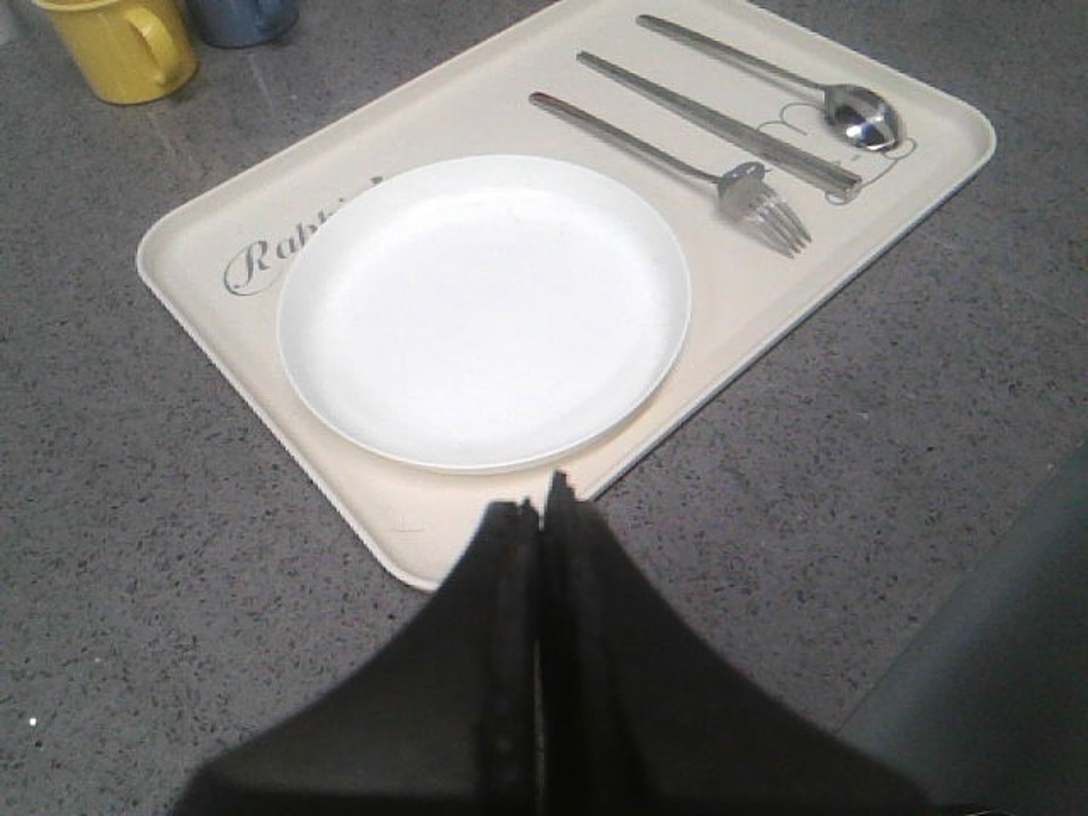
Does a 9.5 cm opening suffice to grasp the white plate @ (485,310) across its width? no
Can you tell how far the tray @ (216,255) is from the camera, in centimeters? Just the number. 42.2
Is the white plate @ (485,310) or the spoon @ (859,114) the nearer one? white plate
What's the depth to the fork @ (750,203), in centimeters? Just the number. 41.1
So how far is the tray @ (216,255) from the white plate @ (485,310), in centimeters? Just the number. 14.6
